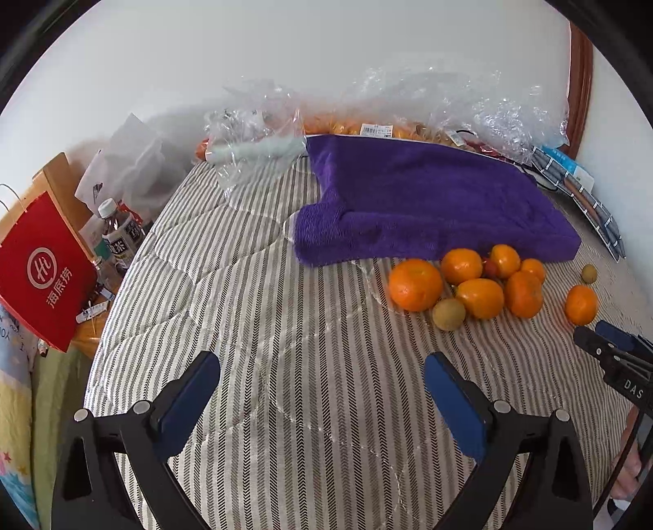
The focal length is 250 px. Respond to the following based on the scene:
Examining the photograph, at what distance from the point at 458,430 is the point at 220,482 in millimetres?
131

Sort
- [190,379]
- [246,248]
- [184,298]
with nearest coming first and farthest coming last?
1. [190,379]
2. [184,298]
3. [246,248]

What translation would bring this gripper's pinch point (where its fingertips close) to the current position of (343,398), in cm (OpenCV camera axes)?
(1.3, 3.5, 0.9)

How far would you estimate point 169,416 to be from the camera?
6.2 cm

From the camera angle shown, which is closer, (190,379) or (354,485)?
(190,379)

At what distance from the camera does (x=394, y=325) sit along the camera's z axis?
6.82 inches

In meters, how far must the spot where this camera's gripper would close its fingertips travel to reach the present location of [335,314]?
0.053

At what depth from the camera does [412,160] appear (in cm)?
31.5

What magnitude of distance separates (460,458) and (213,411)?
0.158 m

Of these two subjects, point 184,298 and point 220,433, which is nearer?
point 220,433

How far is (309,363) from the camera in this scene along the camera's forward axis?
0.510 feet

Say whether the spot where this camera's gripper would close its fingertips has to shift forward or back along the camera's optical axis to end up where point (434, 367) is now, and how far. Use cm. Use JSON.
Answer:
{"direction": "back", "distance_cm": 3.2}

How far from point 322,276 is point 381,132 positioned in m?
0.327

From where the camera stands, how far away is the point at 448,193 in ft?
0.924

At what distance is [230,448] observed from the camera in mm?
119

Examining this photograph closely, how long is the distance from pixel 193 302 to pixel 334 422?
0.144m

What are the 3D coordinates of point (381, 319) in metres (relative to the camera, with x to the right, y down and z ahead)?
(0.043, 0.027, 0.177)

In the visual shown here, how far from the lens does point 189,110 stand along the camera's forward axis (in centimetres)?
38.9

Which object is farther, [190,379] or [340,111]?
[340,111]

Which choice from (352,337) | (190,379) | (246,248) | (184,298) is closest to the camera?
(190,379)

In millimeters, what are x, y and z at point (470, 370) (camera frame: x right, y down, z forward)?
(102, 61, 143)

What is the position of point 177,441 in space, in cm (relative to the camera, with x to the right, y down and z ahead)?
(-5.0, 5.5, 6.3)

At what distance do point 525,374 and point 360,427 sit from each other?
0.135 meters

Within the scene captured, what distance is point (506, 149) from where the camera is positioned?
0.320m

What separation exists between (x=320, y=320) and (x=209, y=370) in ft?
0.312

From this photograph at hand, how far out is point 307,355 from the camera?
0.160 meters

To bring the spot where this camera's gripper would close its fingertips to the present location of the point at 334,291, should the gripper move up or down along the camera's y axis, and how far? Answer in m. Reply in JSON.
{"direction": "up", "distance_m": 0.028}
